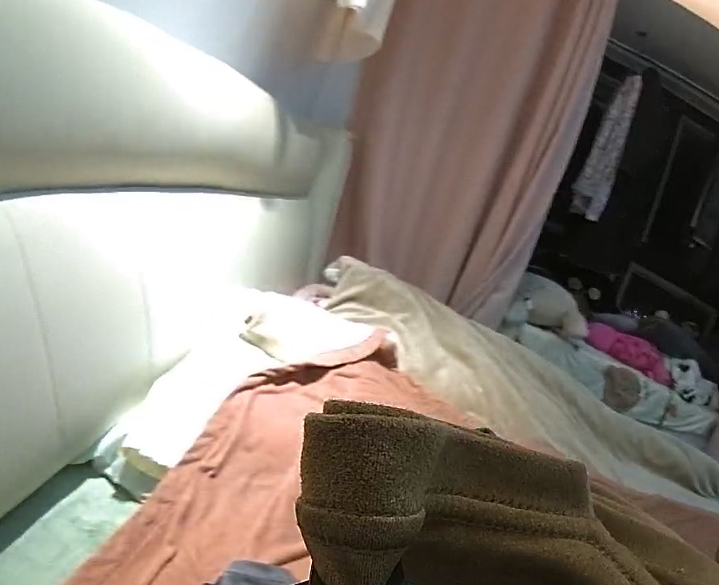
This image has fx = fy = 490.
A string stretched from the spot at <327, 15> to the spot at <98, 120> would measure 0.95 m.
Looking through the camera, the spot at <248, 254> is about 1.08 m away.
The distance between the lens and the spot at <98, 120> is 0.52 m.
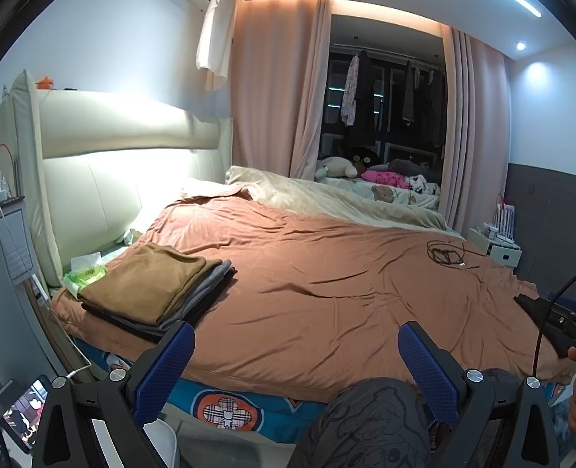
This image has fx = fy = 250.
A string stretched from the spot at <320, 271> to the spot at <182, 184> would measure 0.82 m.
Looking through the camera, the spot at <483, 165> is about 1.49 m away.
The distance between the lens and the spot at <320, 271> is 0.79 m.
